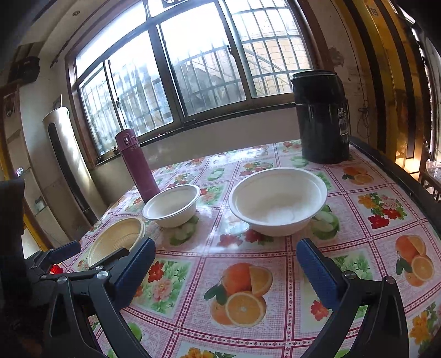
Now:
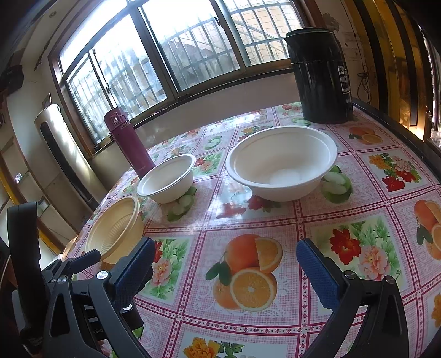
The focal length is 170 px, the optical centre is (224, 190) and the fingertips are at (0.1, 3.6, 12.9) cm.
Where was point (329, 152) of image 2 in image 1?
[320, 195]
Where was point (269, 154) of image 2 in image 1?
[268, 192]
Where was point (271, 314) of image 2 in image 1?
[260, 330]
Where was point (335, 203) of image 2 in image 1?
[322, 239]
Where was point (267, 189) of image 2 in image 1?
[263, 226]
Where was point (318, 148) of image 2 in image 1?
[312, 191]
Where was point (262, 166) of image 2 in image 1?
[260, 204]
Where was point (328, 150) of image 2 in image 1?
[320, 193]
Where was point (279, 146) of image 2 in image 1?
[277, 186]
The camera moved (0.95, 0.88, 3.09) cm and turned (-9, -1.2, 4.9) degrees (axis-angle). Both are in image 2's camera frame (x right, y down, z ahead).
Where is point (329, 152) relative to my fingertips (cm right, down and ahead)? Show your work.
Same point in image 1: (320, 195)
Lens distortion: too large to triangulate
Estimated depth: about 18.4 cm
Right of the camera: about 13.4 cm
Down from the camera: about -4.9 cm
Offset = (right, down, depth) - fingertips = (13.4, -4.9, 18.4) - (0.1, 3.6, 12.9) = (13.3, -8.5, 5.5) cm
Between the fingers? no
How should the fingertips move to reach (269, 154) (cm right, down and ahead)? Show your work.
Same point in image 1: (268, 192)
Lens distortion: small
Corrected for the turn = (268, 192) rotated by (9, 1.2, -4.9) degrees = (271, 161)
Disparity in y = 161 - 154 = 7 px, too small to triangulate
Estimated depth: about 26.7 cm
Right of the camera: about 7.4 cm
Down from the camera: about -5.9 cm
Offset = (right, down, depth) - fingertips = (7.4, -5.9, 26.7) - (0.1, 3.6, 12.9) = (7.3, -9.5, 13.8) cm
Between the fingers? no
